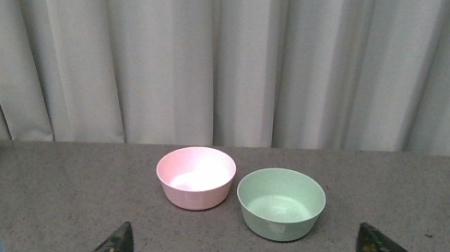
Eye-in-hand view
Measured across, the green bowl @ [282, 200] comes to 11.5 centimetres.
